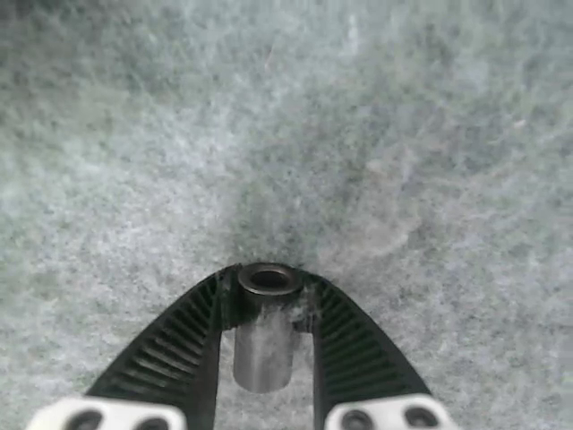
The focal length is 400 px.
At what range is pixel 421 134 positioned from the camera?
104 mm

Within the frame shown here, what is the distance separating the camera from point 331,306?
0.106 metres

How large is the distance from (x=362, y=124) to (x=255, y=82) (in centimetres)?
2.9

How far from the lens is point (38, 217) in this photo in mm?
118

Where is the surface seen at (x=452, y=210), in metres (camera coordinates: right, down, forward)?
(0.044, -0.001, 0.112)

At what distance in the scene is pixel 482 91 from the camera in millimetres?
100

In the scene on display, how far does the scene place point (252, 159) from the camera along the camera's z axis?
10.9 cm

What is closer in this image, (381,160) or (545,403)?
(381,160)

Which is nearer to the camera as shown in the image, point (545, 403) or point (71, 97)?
point (71, 97)

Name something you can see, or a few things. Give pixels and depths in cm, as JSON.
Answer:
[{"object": "grey carpet", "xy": [403, 135], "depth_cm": 10.5}, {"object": "dark sleeve", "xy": [265, 345], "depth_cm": 11.0}]

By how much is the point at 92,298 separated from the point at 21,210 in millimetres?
34

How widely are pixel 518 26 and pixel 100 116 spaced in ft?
0.344

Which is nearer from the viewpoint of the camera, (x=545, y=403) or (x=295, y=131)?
(x=295, y=131)

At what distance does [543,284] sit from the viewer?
0.396ft

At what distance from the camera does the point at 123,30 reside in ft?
0.321

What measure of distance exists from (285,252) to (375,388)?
0.048 meters

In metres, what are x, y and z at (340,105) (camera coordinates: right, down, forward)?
(0.012, -0.028, 0.103)

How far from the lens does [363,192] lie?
11.1 cm
